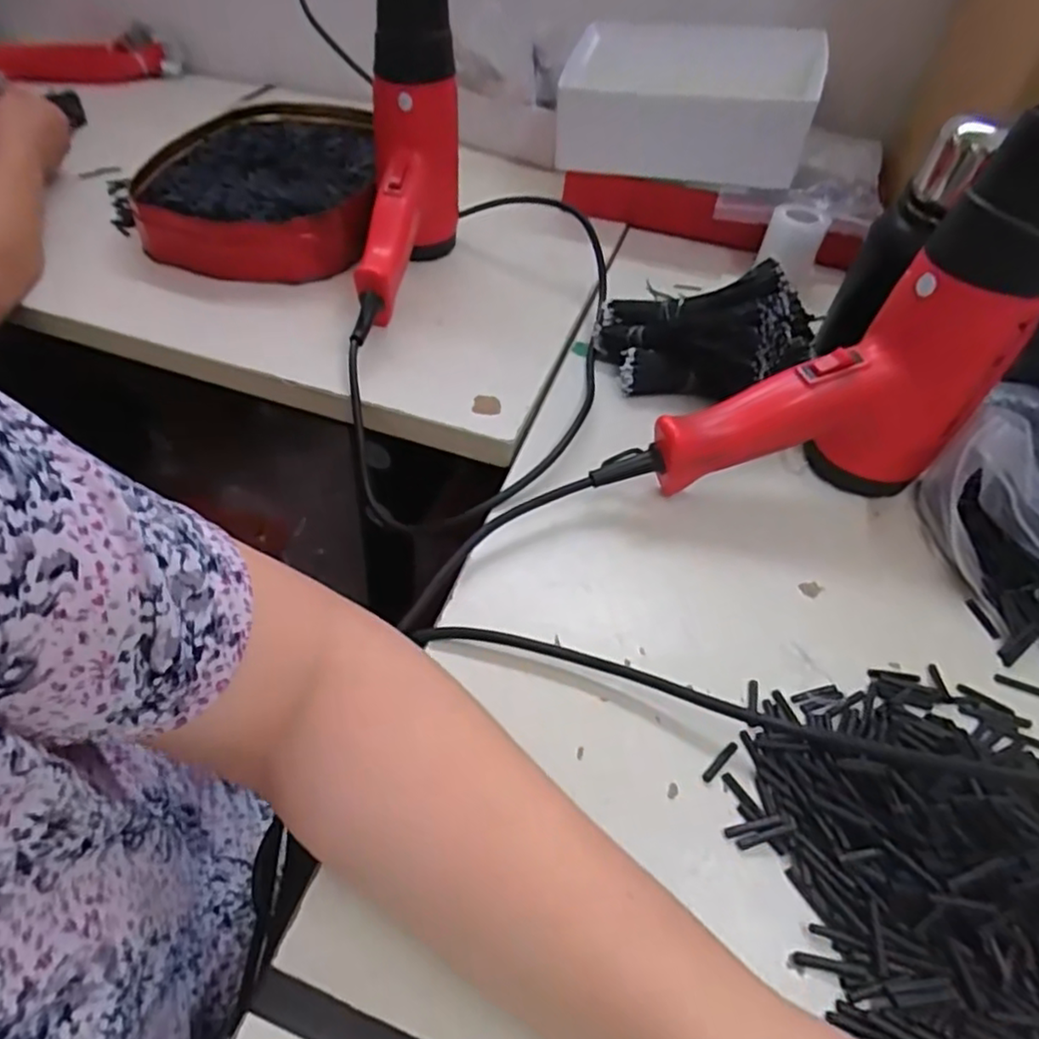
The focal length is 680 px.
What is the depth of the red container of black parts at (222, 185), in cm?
70.9
